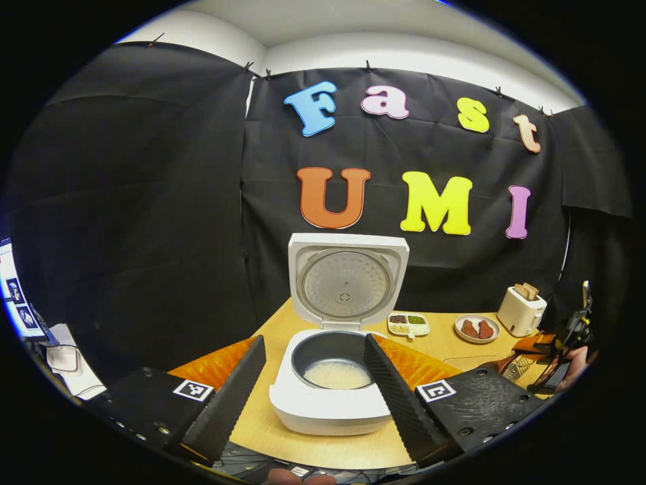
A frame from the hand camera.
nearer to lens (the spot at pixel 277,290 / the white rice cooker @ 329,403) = the white rice cooker @ 329,403
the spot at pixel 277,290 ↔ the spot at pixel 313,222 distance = 40 centimetres
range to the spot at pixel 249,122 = 86 centimetres
